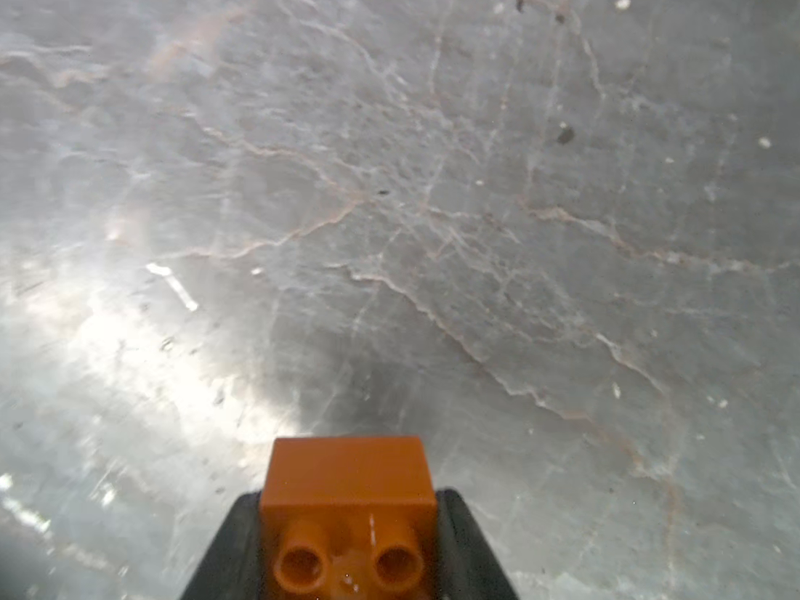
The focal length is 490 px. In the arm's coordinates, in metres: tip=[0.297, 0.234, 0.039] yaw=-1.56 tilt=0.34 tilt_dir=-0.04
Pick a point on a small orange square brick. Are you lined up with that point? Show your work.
Small orange square brick: at (346, 478)
Going straight down, the gripper lands at: (349, 517)
Gap right in the image ≈ -0.001 m
Gap up in the image ≈ 0.009 m
Image right, in the arm's axes = (cos(yaw), sin(yaw)) = (cos(-1.56), sin(-1.56)) = (0.011, -1.000)
Image up, in the arm's axes = (-sin(yaw), cos(yaw)) = (1.000, 0.011)
Move = gap right * image right + gap up * image up = -0.001 * (0.011, -1.000) + 0.009 * (1.000, 0.011) = (0.009, 0.001) m
New position = tip + move = (0.297, 0.234) + (0.009, 0.001) = (0.306, 0.235) m
Length of the move = sqrt(0.009^2 + 0.001^2) = 0.009 m
Lined up (within 0.02 m)? 0.009 < 0.02, so yes
